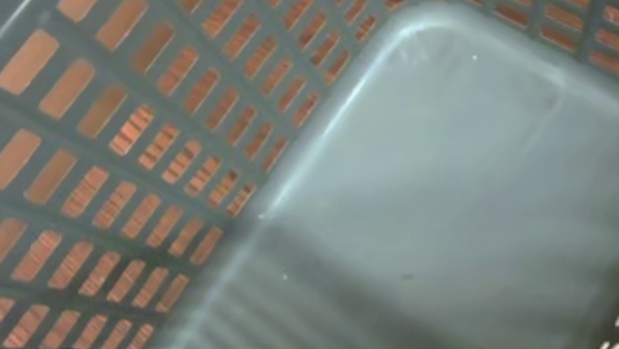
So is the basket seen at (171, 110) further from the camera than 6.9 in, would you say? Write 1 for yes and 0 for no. 1
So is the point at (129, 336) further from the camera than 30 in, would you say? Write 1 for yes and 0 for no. 0
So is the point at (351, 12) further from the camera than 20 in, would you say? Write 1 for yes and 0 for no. 0
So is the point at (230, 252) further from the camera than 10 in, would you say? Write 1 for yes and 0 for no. 1
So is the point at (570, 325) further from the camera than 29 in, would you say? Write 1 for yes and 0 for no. 0
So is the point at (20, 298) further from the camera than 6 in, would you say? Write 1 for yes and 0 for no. 1
